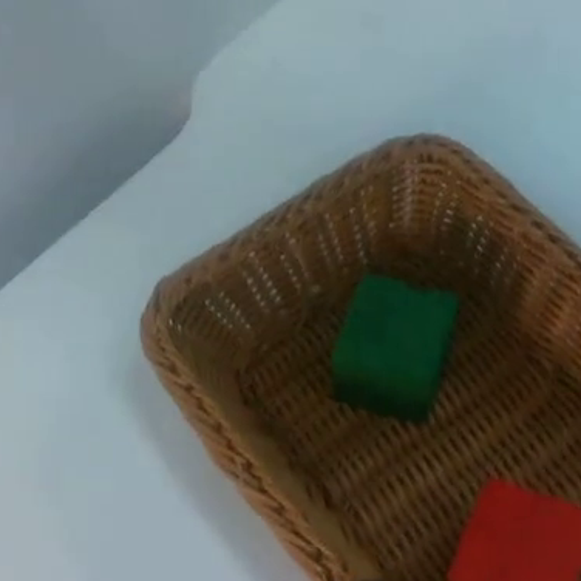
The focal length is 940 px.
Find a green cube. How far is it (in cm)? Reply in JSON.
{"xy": [394, 345], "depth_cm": 43.8}
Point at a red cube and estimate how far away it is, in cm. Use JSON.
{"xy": [519, 553], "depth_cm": 39.0}
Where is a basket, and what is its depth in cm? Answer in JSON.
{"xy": [227, 416], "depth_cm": 43.3}
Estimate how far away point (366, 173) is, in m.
0.482
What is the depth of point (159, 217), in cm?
56.5
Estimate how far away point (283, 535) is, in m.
0.399
